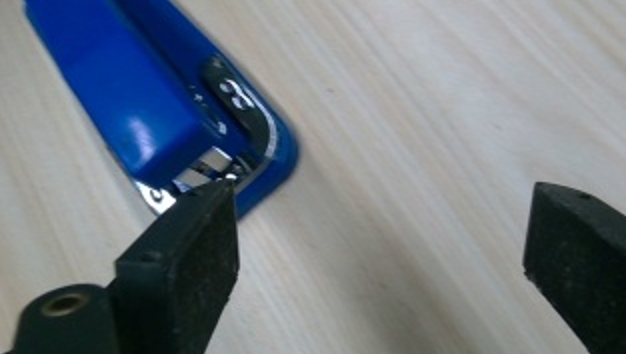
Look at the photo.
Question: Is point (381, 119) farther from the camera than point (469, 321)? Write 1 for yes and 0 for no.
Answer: 1

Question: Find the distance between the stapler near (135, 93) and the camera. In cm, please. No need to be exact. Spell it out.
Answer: twelve centimetres

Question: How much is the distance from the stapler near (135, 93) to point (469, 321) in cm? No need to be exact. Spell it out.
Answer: twelve centimetres

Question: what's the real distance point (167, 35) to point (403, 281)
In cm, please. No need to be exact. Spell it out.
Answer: thirteen centimetres

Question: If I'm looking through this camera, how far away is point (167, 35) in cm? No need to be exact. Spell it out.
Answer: seventeen centimetres

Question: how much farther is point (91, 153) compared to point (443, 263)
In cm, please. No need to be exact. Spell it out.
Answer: three centimetres

